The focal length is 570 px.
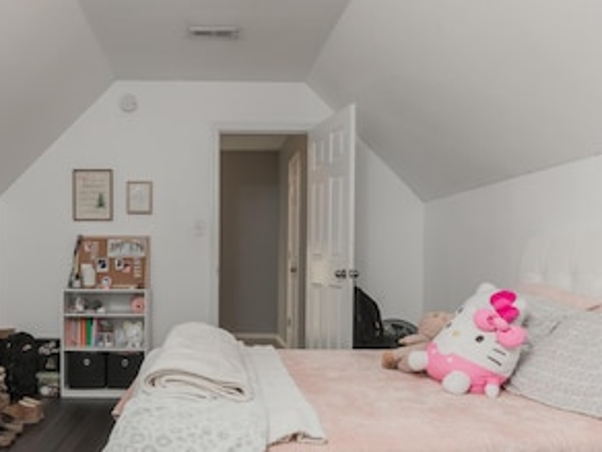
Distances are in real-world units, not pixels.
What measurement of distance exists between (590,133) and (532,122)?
27 cm

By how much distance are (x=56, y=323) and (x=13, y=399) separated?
0.84 m

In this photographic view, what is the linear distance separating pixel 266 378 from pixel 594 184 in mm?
1666

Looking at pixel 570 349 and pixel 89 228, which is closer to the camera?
pixel 570 349

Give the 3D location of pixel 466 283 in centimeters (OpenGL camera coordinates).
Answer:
(101, -38, -382)

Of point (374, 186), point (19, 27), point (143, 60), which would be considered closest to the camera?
point (19, 27)

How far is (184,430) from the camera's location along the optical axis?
136 centimetres

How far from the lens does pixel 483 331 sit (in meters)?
2.19

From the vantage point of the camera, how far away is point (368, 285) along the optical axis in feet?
14.6

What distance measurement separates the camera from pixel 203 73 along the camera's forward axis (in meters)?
4.12

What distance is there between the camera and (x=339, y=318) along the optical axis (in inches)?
138

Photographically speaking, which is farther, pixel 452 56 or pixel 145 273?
pixel 145 273

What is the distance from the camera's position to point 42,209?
4.09 metres

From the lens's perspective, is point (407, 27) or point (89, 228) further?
point (89, 228)

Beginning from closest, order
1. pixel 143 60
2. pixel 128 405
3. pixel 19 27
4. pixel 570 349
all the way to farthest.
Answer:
pixel 128 405 < pixel 570 349 < pixel 19 27 < pixel 143 60

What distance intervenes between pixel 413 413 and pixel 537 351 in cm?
65

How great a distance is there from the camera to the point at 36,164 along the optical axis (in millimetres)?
4090

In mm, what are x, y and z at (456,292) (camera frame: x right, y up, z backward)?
(976, -446, -3939)

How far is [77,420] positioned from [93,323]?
2.61ft

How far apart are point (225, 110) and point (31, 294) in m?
2.02

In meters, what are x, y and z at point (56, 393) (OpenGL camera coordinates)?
(-1.73, -1.18, -3.76)

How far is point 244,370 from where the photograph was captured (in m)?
1.92

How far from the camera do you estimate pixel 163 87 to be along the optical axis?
4264mm
